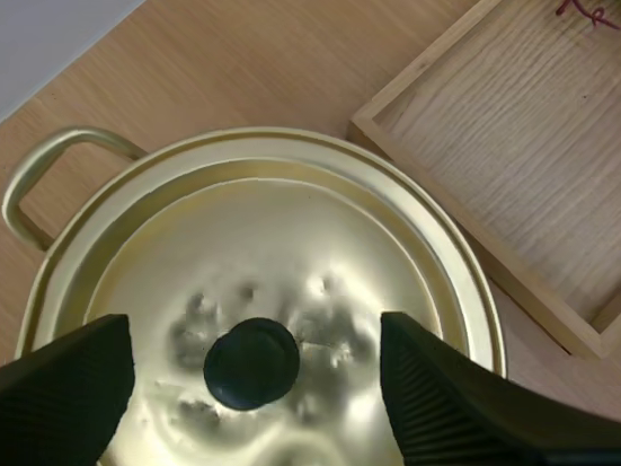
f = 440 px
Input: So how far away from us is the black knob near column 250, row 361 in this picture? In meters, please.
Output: About 0.131 m
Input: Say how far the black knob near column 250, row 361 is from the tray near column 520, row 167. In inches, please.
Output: About 6.9 in
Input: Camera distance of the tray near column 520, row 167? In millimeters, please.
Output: About 229 mm
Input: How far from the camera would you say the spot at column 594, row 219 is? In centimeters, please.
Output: About 22.4 cm
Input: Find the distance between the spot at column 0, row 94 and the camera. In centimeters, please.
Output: About 25.3 cm
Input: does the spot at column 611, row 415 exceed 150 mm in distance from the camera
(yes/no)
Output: Yes
